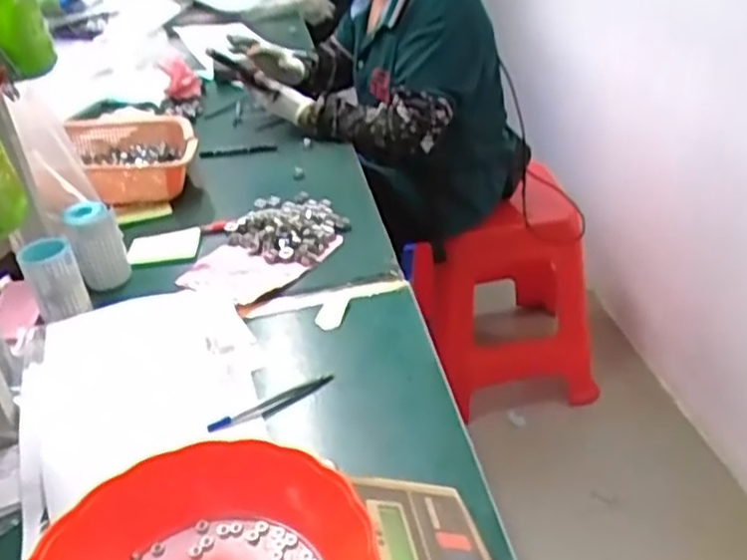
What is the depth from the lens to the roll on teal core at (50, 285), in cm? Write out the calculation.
Edges: (38, 238), (68, 317)
Actual size across the line of sight ≈ 10.4 cm
Apparent size = sqrt((68 - 38)^2 + (317 - 238)^2) = 85 px
Focal length ≈ 740 px
Distance from the camera = focal length * actual size / apparent size = 740 * 10.4 / 85 = 90.5 cm
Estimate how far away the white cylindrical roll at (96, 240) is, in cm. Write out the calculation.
Edges: (79, 202), (116, 288)
Actual size across the line of sight ≈ 12.7 cm
Apparent size = sqrt((116 - 79)^2 + (288 - 202)^2) = 94 px
Distance from the camera = focal length * actual size / apparent size = 740 * 12.7 / 94 = 100.0 cm
